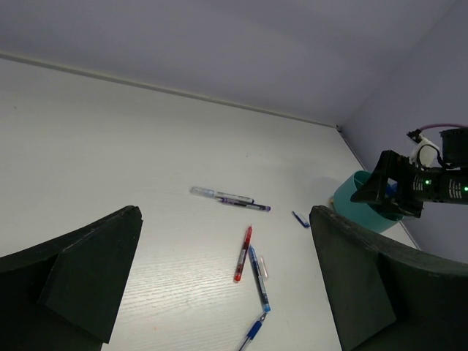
* **forward reach from the fingertips to the red pen near column 239, row 268:** 4.1 inches
* **the red pen near column 239, row 268 left or right of hand:** right
* **finger-to-blue pen near column 264, row 297 gap:** 14.4 inches
